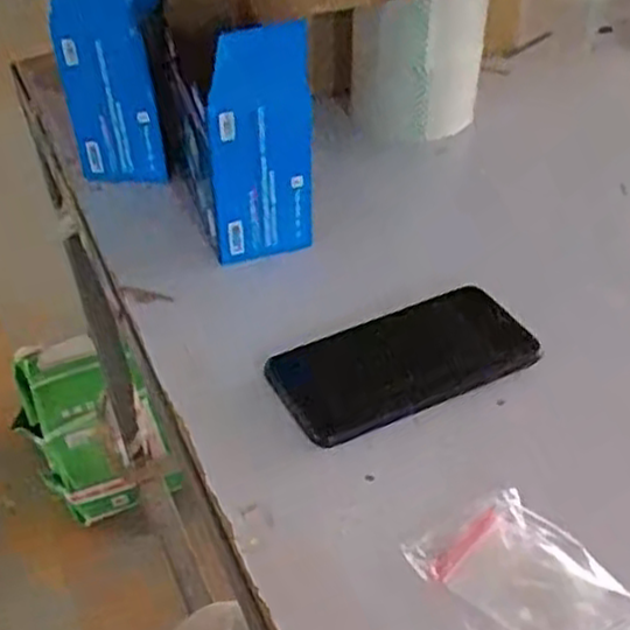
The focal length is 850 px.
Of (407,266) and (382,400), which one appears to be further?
(407,266)

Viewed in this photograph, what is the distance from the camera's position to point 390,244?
2.860 feet

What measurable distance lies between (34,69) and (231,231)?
42.3 cm

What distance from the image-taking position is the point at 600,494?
30.33 inches

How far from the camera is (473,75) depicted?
75.6 cm

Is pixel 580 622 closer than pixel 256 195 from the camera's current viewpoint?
Yes

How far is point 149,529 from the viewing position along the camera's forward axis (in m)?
1.28

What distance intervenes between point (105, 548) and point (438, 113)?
0.86 m

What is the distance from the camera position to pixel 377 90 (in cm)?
76.6

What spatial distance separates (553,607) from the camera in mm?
398

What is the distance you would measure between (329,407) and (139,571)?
86.8 cm

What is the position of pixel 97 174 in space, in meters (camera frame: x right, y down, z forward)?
(-0.179, -0.113, 0.707)

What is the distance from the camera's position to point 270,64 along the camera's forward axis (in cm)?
54.6

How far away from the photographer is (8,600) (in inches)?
47.85

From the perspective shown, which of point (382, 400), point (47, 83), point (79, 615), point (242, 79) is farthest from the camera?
point (79, 615)

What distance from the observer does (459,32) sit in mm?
716

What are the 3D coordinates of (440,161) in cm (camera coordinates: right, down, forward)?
(11.3, -13.6, 79.5)

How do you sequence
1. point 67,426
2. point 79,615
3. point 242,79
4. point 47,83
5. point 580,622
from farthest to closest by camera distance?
1. point 67,426
2. point 79,615
3. point 47,83
4. point 242,79
5. point 580,622

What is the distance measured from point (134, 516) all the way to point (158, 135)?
0.77 metres

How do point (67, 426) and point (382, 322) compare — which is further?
point (67, 426)

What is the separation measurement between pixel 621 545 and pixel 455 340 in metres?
0.39

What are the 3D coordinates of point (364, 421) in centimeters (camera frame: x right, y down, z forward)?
(2.8, 6.2, 48.4)

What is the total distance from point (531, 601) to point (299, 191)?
0.33m
